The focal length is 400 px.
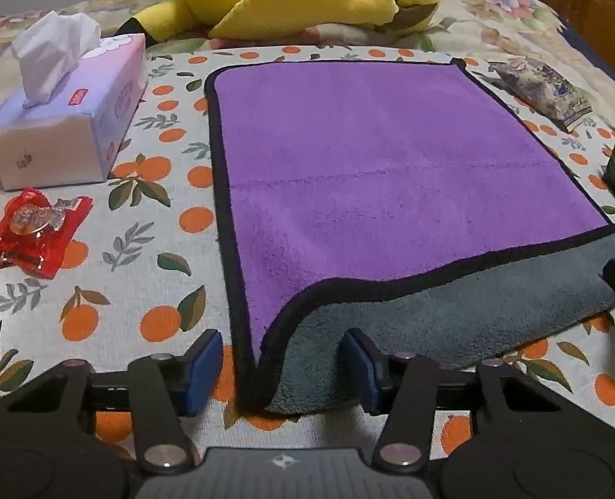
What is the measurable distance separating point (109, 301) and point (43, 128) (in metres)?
0.122

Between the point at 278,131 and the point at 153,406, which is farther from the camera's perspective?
the point at 278,131

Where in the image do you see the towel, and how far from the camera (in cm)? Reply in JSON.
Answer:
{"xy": [389, 174], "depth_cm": 25.8}

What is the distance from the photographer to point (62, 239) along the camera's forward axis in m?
0.200

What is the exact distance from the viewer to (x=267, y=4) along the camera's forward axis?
0.389 m

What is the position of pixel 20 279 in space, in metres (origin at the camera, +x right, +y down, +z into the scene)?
(-0.163, 0.017, 0.183)

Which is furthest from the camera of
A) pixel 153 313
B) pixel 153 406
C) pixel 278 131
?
pixel 278 131

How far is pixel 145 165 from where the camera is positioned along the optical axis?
25.2cm

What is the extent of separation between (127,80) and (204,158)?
9.6 cm

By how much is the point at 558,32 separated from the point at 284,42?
73.0cm

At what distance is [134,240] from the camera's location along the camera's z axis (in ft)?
0.686

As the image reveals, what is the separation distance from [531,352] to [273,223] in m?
0.157

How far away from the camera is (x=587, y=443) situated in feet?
0.178

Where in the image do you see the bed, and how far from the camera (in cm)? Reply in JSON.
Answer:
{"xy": [174, 174], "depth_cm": 24.7}

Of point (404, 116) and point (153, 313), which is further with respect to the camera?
point (404, 116)

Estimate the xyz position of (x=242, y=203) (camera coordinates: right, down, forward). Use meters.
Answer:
(-0.037, -0.026, 0.227)

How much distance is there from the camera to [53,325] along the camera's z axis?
0.549 feet

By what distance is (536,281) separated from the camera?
0.191 m

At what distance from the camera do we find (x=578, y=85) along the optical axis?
50.4 centimetres
